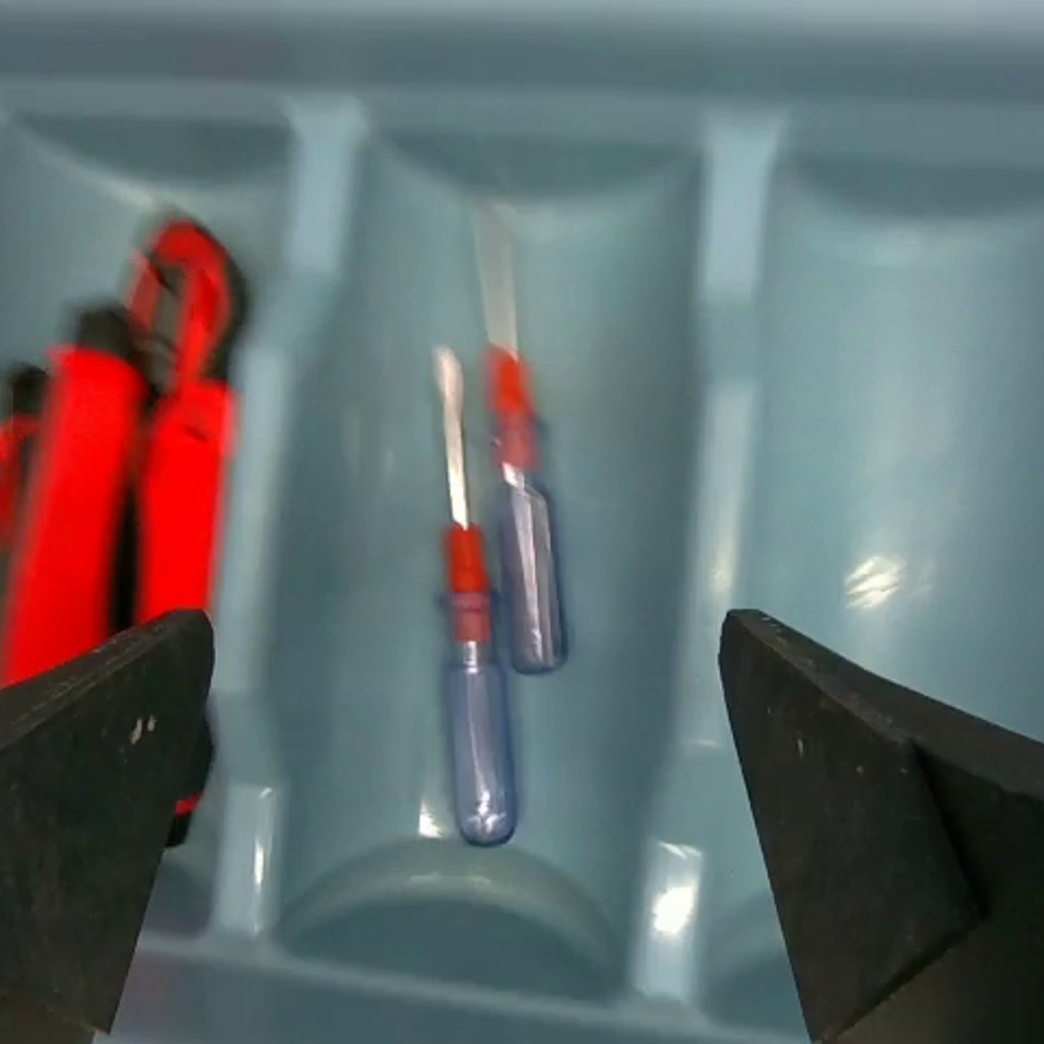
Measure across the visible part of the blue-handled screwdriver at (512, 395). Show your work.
Actual size ≈ 15.7 cm
Edge pixels: (492, 202), (541, 672)
Apparent size = sqrt((541 - 492)^2 + (672 - 202)^2) = 473 px
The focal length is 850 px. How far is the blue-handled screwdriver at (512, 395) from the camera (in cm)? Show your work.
Depth = focal length * actual size / apparent size = 850 * 15.7 / 473 = 28.2 cm
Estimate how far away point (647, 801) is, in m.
0.230
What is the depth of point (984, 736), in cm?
8.8
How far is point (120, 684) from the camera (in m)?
0.116
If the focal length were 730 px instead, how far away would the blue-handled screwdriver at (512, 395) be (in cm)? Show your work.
Depth = focal length * actual size / apparent size = 730 * 15.7 / 473 = 24.2 cm
